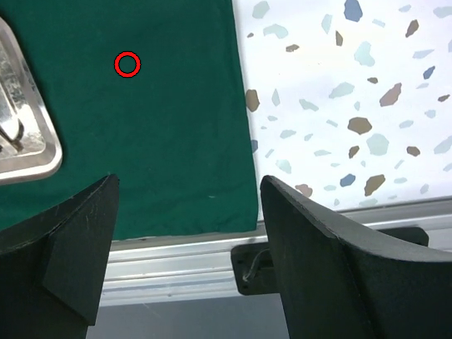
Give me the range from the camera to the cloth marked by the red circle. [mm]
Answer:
276 mm.
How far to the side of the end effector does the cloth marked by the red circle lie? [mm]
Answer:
53 mm to the left.
